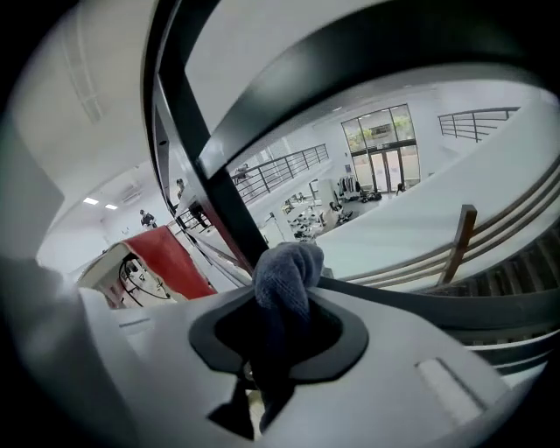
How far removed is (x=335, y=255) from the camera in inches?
87.87

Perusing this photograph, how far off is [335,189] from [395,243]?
7.112 m

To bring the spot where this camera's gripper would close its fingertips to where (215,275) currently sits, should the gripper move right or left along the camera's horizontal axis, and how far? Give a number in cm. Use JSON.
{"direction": "left", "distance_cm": 67.9}

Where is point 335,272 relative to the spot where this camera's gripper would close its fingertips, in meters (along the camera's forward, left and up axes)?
(2.379, -1.038, -0.980)

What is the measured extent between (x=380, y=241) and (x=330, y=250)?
89.3 centimetres

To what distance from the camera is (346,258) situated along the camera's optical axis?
2099 mm

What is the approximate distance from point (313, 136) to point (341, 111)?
6.229ft

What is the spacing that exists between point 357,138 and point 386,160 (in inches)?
73.65

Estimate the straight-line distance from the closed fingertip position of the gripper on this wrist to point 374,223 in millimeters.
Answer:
1808

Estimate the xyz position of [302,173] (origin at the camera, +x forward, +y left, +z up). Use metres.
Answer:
(5.113, -0.714, 1.921)

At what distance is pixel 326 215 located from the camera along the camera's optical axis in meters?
6.234

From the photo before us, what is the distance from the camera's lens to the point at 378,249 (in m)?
1.630

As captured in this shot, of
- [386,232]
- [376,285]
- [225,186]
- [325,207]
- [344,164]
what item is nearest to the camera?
[225,186]

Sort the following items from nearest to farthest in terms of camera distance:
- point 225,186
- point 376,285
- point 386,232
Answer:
point 225,186
point 386,232
point 376,285

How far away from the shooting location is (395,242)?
4.622ft

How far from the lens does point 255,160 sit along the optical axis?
618.2 cm

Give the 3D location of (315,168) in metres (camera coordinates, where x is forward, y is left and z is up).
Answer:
(5.599, -1.379, 2.371)

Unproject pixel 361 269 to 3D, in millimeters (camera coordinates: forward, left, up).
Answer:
(2005, -1317, -812)

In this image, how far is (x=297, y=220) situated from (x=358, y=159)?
16.510 ft

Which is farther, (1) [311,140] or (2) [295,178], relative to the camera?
(1) [311,140]

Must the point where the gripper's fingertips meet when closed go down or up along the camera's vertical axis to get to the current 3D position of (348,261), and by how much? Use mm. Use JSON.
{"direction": "down", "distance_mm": 632}

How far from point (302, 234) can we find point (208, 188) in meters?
5.113

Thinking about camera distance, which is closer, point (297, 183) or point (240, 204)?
point (240, 204)

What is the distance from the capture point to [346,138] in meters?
5.951

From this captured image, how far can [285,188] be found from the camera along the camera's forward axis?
411.4cm

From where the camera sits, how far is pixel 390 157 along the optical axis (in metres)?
5.219

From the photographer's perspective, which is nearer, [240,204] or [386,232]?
[240,204]
